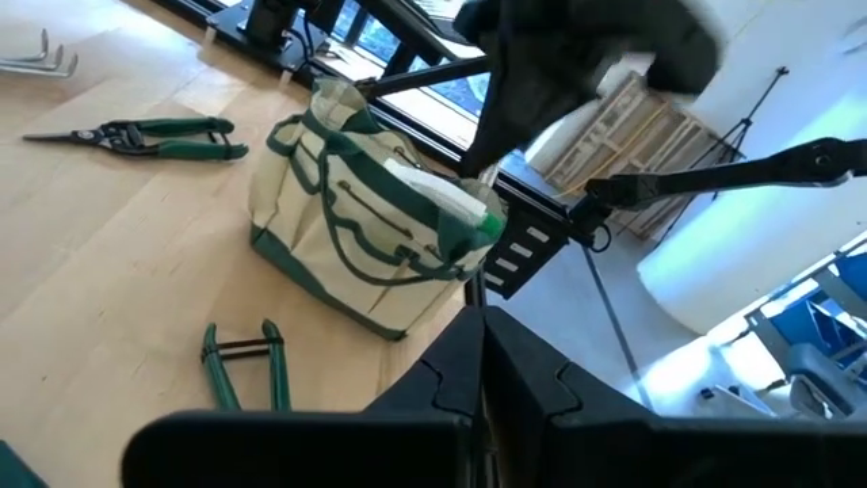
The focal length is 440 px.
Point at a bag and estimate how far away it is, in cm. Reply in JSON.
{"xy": [377, 251], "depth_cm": 32.9}
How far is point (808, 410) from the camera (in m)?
2.243
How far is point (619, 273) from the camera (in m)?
3.333
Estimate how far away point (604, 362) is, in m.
2.330
